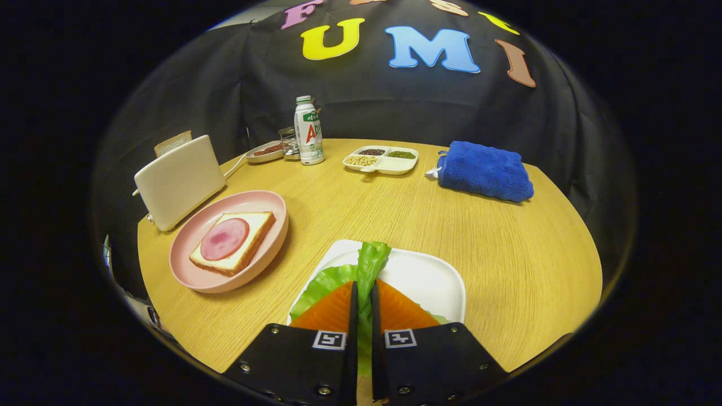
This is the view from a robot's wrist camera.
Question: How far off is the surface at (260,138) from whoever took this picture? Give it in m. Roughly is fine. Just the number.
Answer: 0.81

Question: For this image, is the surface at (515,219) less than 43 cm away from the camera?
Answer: yes

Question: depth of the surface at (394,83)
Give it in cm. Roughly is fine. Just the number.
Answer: 50

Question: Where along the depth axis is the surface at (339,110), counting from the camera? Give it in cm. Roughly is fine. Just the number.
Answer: 62

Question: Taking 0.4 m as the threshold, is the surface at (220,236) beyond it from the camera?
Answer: no

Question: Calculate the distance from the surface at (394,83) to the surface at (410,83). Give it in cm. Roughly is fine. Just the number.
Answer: 6

